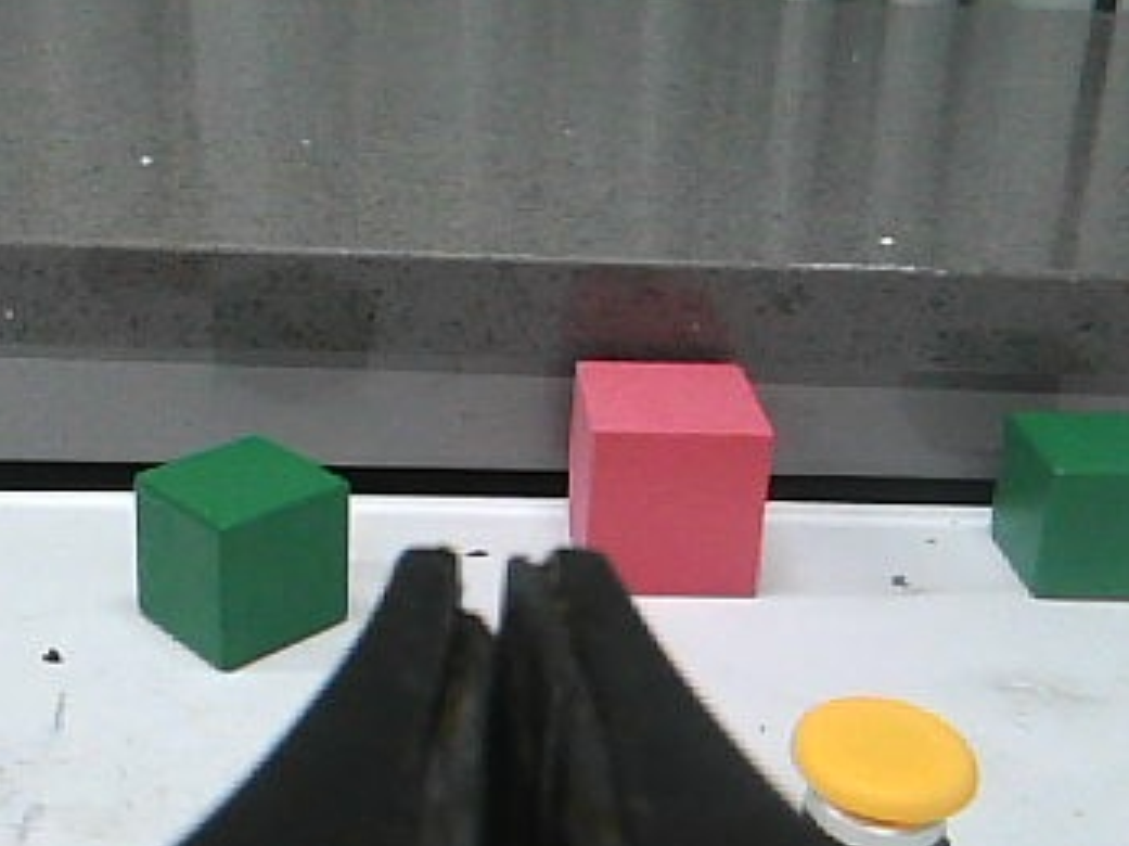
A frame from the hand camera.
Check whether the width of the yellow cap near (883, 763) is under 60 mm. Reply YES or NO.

YES.

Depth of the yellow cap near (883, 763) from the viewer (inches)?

12.8 in.

